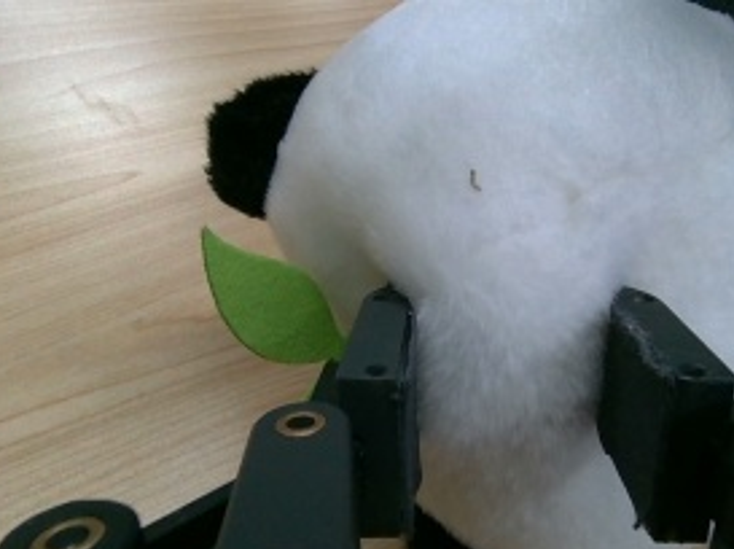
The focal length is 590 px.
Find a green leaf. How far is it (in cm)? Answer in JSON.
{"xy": [270, 297], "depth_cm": 11.8}
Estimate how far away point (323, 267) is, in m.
0.11
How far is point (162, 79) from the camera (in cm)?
22.6
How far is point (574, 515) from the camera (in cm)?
10.0
